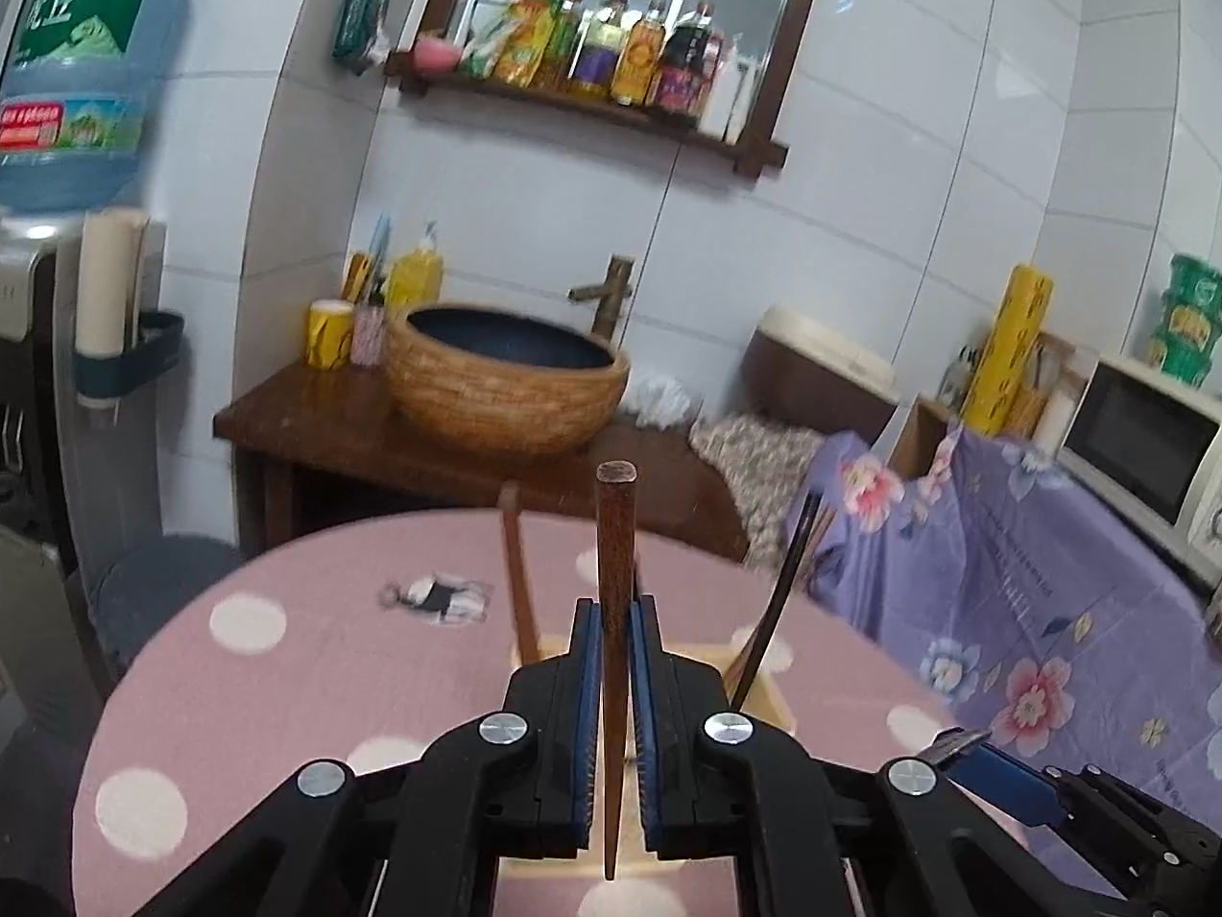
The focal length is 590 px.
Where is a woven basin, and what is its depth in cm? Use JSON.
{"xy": [510, 378], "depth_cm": 73.6}
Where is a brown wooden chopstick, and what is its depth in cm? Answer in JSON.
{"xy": [615, 551], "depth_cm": 12.2}
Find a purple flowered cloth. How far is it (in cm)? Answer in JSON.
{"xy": [999, 551], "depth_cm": 87.1}
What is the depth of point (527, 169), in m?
1.010
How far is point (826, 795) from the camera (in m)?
0.063
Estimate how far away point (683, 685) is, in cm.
9.4
